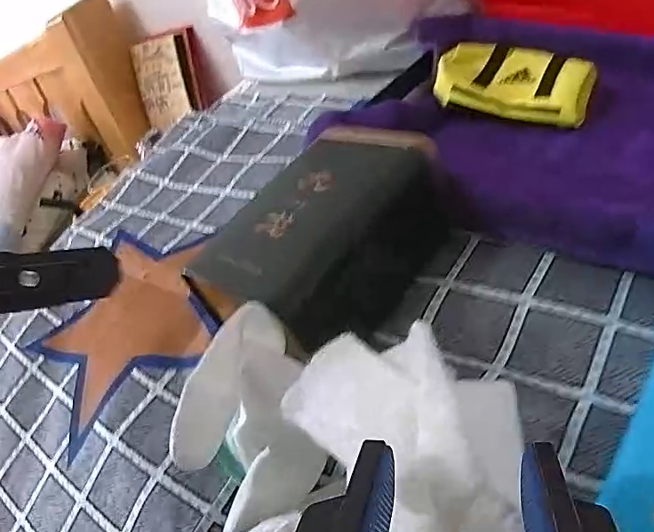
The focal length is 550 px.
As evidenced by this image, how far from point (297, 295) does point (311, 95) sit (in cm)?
31.3

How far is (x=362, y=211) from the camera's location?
246 millimetres

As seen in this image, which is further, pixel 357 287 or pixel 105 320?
pixel 105 320

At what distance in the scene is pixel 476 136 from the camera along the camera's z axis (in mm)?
353

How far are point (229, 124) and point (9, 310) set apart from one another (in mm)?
365

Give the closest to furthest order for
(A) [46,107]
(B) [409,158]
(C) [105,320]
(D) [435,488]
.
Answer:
1. (D) [435,488]
2. (B) [409,158]
3. (C) [105,320]
4. (A) [46,107]

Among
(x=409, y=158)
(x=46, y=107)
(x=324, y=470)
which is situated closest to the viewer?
(x=324, y=470)

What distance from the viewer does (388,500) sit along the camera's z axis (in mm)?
105

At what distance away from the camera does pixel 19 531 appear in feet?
0.869

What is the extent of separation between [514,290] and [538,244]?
0.096 feet

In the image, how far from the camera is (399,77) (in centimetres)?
39.1

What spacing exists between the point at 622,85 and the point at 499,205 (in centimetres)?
18.0

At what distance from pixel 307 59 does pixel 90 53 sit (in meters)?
0.594

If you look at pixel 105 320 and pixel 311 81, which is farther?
pixel 311 81

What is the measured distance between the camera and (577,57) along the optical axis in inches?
14.57

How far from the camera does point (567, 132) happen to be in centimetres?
32.6

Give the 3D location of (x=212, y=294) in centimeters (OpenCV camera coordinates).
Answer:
(-5.4, 1.2, 25.2)

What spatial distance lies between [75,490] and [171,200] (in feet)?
0.826

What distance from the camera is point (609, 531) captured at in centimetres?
7.6

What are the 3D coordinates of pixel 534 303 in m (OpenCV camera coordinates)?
(0.098, 0.017, 0.247)

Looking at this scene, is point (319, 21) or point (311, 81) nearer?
point (319, 21)

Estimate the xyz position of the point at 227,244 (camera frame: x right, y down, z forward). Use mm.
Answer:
(-48, -11, 261)

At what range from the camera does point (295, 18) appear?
43.4cm
